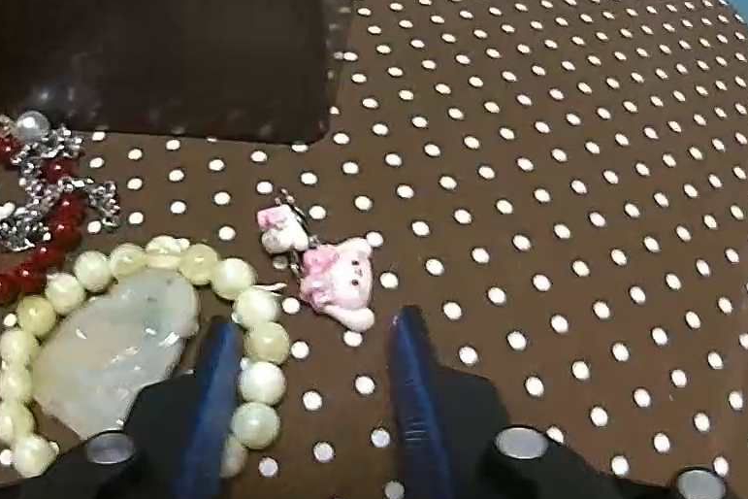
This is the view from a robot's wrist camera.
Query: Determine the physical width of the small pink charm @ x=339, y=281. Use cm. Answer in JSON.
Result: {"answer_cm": 1.6}
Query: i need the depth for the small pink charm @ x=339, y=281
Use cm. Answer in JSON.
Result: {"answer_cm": 13.5}
